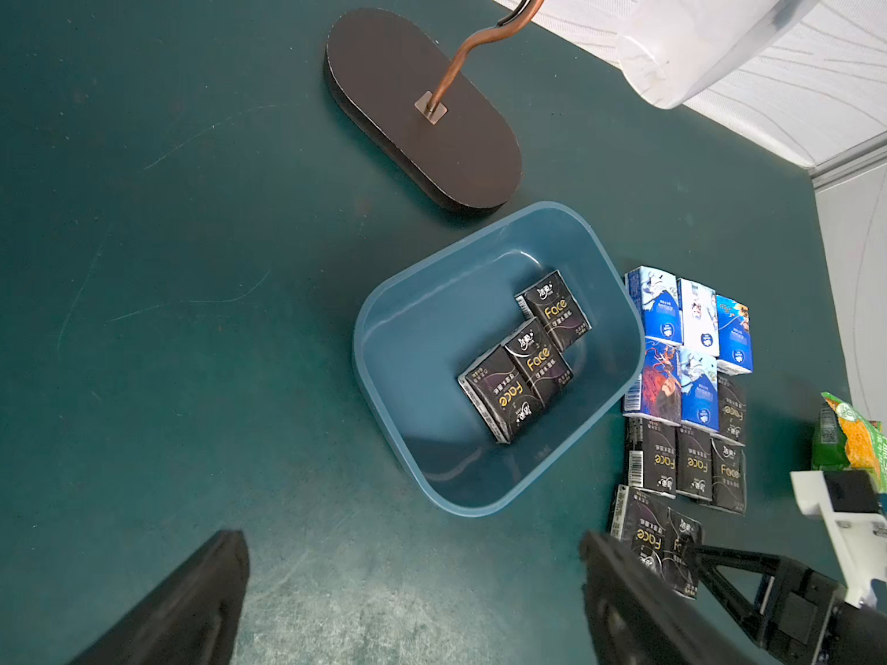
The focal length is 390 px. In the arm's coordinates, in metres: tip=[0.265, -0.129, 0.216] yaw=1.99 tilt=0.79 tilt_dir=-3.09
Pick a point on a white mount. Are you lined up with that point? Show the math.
White mount: at (839, 511)
Spot straight below the gripper: (317, 484)
Error right in the image ~ 0.371 m
Error up in the image ~ -0.021 m
Image right, in the arm's axes = (cos(yaw), sin(yaw)) = (cos(1.99), sin(1.99)) = (-0.407, 0.913)
Image up, in the arm's axes = (-sin(yaw), cos(yaw)) = (-0.913, -0.407)
Move = error right * image right + error up * image up = 0.371 * (-0.407, 0.913) + (-0.021) * (-0.913, -0.407) = (-0.132, 0.347) m
Target = tip + move = (0.265, -0.129) + (-0.132, 0.347) = (0.133, 0.218) m
Distance to move = sqrt((-0.132)**2 + 0.347**2) = 0.371 m
Lined up (within 0.02 m)? 0.371 >= 0.02, so no
